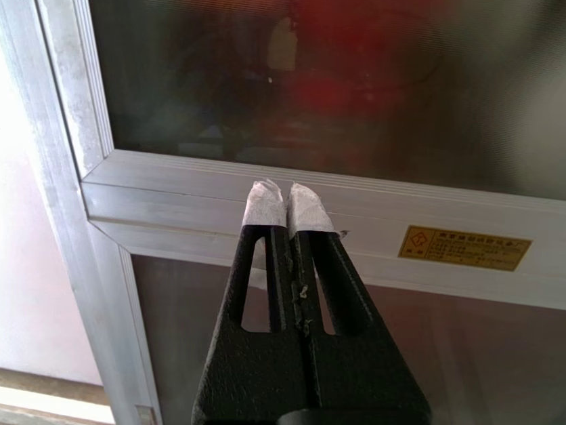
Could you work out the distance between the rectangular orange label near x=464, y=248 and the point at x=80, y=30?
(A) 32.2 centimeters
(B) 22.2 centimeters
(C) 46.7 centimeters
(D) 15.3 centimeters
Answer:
(A)
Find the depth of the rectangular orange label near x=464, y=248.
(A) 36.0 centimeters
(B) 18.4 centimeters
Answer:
(A)
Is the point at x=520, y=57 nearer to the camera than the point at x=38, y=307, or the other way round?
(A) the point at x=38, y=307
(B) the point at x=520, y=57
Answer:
(B)
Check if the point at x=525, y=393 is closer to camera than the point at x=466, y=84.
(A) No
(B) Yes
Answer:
(A)
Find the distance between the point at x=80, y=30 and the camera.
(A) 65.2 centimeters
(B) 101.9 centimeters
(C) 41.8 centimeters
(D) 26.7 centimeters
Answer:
(D)
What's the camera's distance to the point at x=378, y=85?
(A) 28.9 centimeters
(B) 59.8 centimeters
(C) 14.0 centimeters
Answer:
(A)
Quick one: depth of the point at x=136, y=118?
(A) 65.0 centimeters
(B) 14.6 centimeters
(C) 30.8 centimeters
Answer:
(C)
